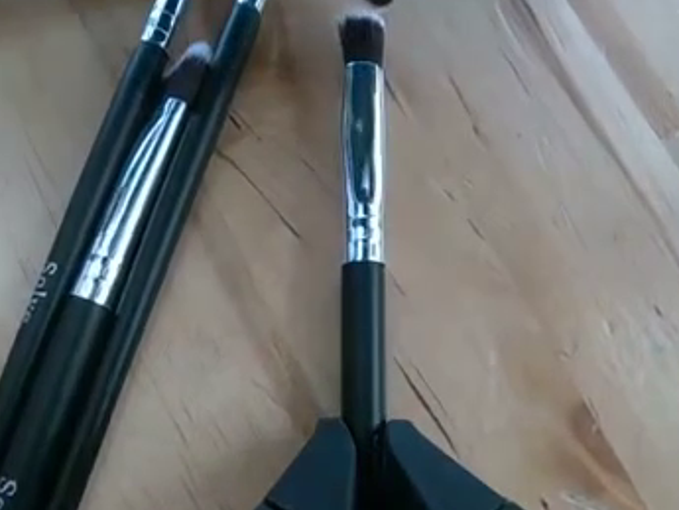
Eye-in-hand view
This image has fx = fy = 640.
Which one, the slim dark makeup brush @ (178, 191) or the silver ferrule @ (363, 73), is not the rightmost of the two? the slim dark makeup brush
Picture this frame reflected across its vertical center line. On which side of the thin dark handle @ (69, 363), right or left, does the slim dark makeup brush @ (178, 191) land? left
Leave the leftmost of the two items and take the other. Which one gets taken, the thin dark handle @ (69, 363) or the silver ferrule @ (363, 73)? the silver ferrule
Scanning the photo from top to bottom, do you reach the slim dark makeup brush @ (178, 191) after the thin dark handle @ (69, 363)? no
